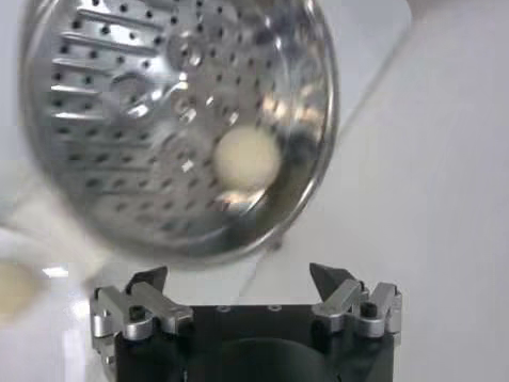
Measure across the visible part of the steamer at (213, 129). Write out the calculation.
True size ~ 28.6 cm
Endpoints: (25, 129), (336, 129)
Size in the image = 336 - 25 = 311 px
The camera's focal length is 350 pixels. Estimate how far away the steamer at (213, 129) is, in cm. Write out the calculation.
Distance from the camera = focal length * true size / size in the image = 350 * 28.6 / 311 = 32.2 cm
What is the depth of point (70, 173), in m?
0.303
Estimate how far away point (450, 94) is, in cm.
63.5
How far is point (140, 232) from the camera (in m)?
0.335
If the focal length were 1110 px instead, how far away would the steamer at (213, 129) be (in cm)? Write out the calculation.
Distance from the camera = focal length * true size / size in the image = 1110 * 28.6 / 311 = 102.1 cm
